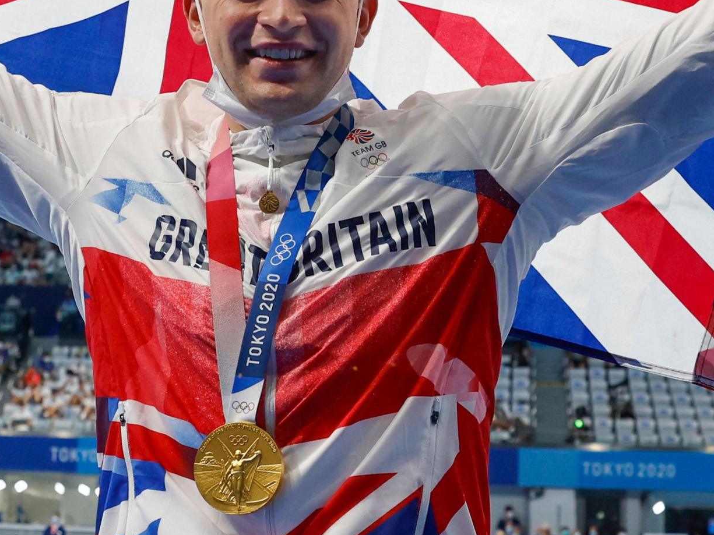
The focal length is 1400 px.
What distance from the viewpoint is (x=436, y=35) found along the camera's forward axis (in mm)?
2738

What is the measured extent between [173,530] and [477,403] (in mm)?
330

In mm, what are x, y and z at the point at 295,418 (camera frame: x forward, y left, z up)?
(1339, 60, -145)

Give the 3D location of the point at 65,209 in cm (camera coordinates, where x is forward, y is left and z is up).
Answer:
(157, 33, 7)

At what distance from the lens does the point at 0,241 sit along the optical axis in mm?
28121

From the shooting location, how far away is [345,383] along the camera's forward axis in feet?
4.41

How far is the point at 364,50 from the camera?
2753mm

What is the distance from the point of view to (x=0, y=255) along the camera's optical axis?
2760 centimetres

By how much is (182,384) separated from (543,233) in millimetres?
452

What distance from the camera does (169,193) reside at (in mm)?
1472

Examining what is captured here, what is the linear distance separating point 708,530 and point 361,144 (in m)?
21.9

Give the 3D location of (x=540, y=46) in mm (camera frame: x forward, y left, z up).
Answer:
(2674, -343, 417)

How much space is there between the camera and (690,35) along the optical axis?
148 centimetres

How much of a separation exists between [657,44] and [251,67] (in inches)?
16.8

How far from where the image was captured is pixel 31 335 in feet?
83.1

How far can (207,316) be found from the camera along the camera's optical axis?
140 centimetres

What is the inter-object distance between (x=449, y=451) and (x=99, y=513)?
411mm

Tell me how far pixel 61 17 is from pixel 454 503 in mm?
1759
